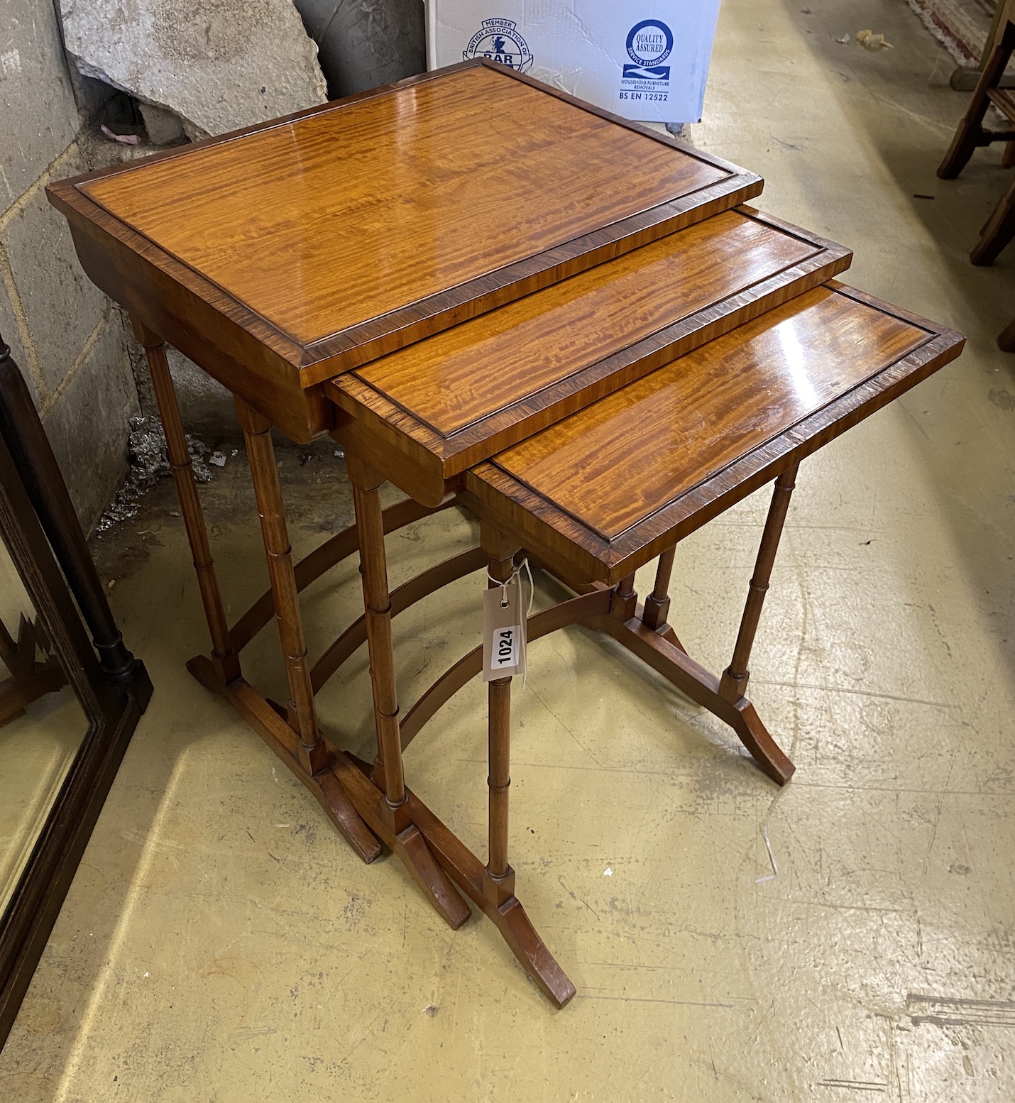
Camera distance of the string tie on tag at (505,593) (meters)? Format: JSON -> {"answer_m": 1.27}
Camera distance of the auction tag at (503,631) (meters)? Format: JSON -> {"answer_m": 1.28}
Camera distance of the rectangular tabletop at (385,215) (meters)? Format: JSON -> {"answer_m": 1.34}
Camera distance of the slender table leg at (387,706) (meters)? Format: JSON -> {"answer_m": 1.43}
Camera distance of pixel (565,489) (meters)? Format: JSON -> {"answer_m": 1.15}
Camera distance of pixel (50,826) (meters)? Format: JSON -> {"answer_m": 1.52}
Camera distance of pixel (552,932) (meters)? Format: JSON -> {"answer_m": 1.52}
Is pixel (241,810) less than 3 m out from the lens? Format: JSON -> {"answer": true}
